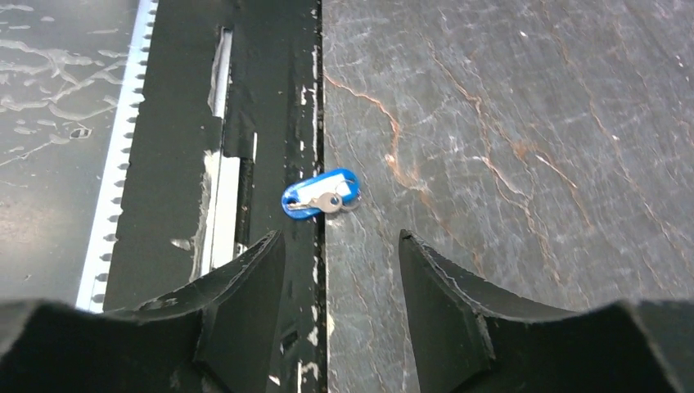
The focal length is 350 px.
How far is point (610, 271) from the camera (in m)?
0.220
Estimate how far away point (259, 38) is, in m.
0.251
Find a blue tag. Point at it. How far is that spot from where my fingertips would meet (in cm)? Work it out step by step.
Where the fingertips would meet: at (341, 237), depth ≈ 15.0 cm
Blue tag: at (338, 182), depth ≈ 21.7 cm
Forward = object depth − fingertip depth = 21.7 − 15.0 = 6.7 cm
Right of the fingertips ≈ -0.3 cm
Down from the fingertips ≈ -2.6 cm
Straight-line distance = √(forward² + right² + down²) = √(6.7² + (-0.3)² + (-2.6)²) = 7.2 cm
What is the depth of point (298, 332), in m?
0.192
